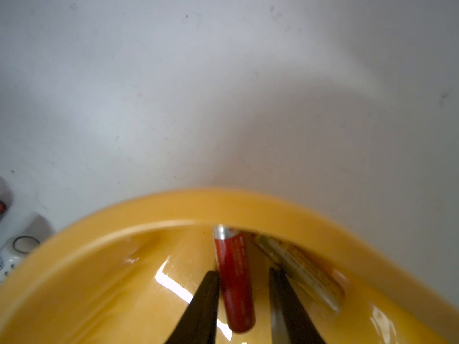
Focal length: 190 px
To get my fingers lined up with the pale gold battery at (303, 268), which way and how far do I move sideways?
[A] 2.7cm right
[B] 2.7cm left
[A]
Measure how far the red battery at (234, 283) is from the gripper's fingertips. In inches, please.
0.5in
